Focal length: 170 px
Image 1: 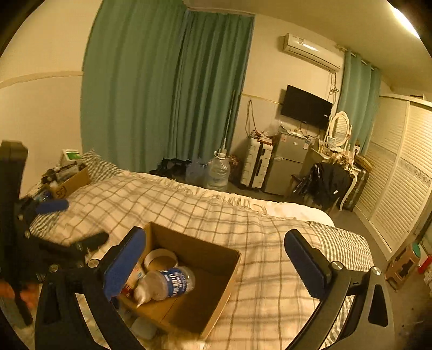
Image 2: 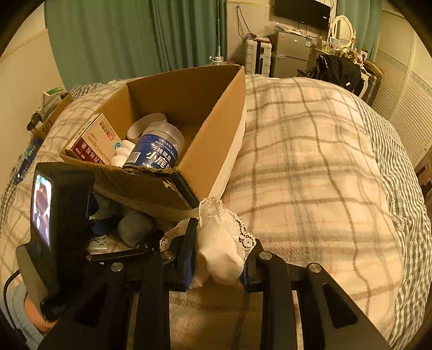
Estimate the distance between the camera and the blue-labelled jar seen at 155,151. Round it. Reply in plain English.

I'd say 0.2 m.

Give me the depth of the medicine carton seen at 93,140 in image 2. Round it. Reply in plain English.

Its depth is about 0.2 m.

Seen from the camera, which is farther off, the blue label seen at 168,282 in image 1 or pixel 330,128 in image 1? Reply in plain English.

That's pixel 330,128 in image 1.

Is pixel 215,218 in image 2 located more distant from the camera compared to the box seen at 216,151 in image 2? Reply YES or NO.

NO

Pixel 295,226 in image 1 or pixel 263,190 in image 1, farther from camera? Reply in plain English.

pixel 263,190 in image 1

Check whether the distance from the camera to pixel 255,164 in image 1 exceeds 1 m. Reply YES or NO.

YES

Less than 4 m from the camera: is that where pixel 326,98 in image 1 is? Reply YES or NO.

YES

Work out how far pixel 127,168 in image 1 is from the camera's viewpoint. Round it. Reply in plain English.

I'd say 1.4 m.

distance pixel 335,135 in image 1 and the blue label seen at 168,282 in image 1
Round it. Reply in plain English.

2.6 m or so.

